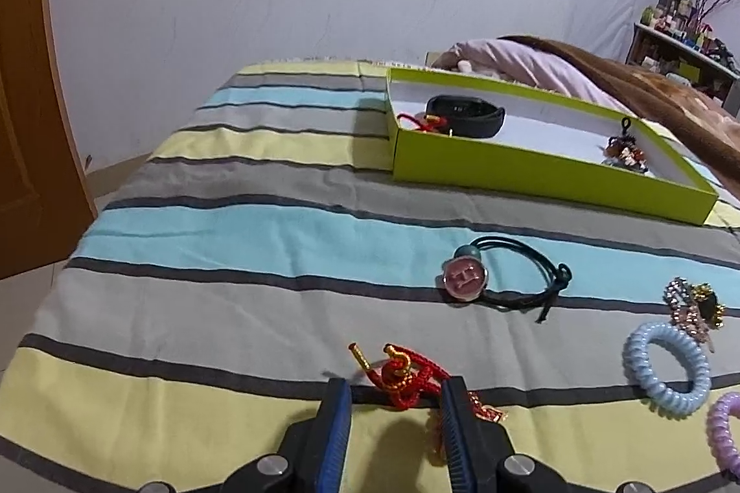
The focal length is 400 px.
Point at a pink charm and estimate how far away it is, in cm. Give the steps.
Location: (465, 275)
Edge pixels: (442, 278), (486, 278)
Size in the image = 486 - 442 = 44 px
Real size ≈ 2.0 cm
Distance = focal length × real size / size in the image = 400 × 2.0 / 44 = 18.2 cm
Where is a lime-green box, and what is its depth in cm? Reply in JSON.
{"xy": [573, 128], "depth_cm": 35.9}
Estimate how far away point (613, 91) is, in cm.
59.4
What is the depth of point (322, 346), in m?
0.15
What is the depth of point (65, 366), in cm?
12.1
